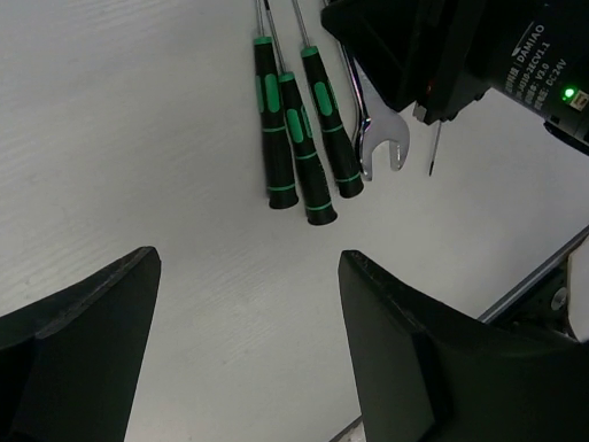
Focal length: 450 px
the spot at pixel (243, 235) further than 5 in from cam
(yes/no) yes
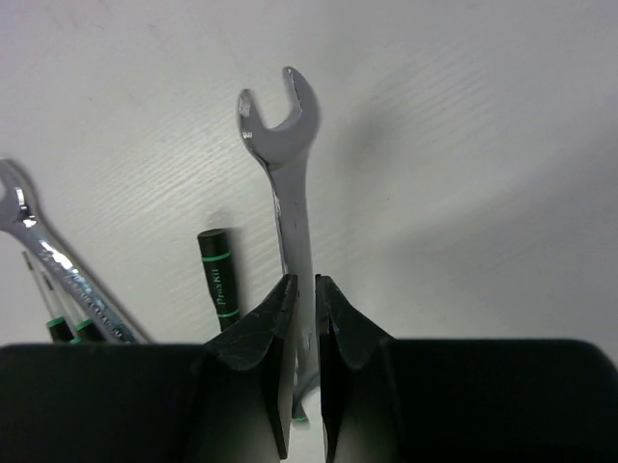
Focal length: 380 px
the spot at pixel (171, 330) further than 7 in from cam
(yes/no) yes
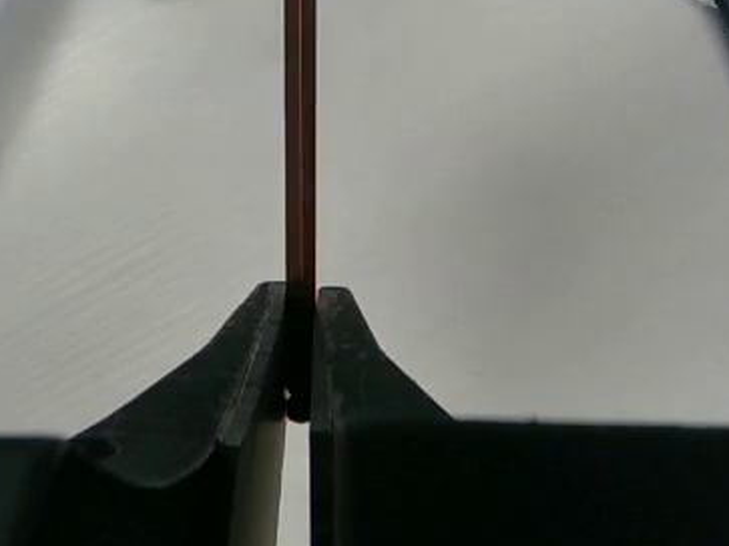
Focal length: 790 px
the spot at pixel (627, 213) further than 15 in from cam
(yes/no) no
